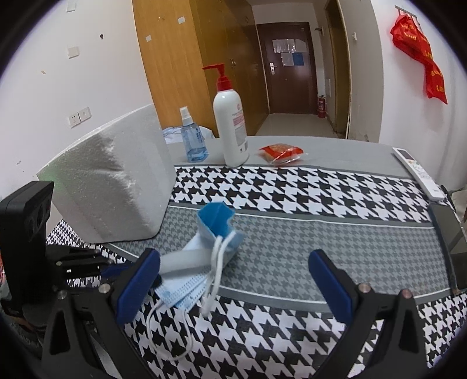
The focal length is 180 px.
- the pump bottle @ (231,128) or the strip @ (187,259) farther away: the pump bottle
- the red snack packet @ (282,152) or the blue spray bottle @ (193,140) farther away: the blue spray bottle
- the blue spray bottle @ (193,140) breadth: 1.7 in
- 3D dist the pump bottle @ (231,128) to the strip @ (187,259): 9.0 in
